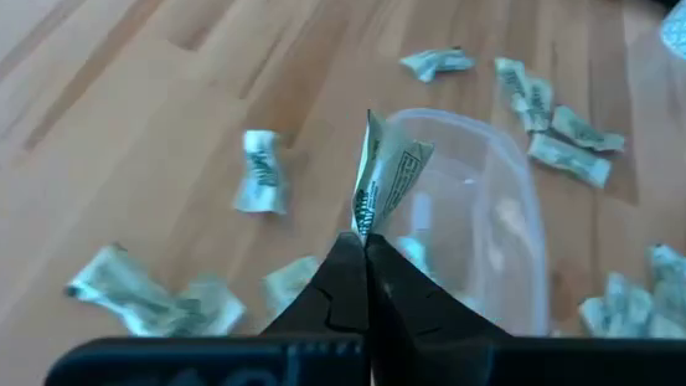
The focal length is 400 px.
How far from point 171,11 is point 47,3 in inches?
3.17

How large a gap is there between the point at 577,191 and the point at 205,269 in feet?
0.897

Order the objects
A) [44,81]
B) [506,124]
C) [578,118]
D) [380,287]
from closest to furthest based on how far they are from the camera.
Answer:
[380,287] → [44,81] → [506,124] → [578,118]

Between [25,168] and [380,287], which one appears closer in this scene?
[380,287]

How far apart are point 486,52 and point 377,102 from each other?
0.423ft

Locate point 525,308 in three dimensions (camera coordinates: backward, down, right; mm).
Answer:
(-255, 72, 114)

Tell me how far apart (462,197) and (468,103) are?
8.8 cm

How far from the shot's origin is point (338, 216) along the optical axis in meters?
0.250

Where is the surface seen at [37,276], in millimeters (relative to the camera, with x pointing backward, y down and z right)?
(-194, 41, -152)

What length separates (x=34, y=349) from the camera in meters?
0.181

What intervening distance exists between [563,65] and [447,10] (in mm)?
120

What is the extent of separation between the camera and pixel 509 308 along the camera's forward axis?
0.827ft

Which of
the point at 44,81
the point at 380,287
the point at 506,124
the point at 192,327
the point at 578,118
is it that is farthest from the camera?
the point at 578,118

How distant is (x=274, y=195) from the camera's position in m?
0.238

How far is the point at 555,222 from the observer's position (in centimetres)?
29.1

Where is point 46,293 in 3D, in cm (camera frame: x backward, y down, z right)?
(-19.1, 4.9, -14.6)

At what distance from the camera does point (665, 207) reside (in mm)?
326

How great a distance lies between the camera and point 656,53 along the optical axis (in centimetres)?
42.4

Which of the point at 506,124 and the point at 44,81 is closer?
the point at 44,81

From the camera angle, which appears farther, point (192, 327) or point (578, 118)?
point (578, 118)

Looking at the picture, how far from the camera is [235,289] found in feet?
0.707

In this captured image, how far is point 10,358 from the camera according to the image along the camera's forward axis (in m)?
0.177

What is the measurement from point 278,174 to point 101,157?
0.104 m
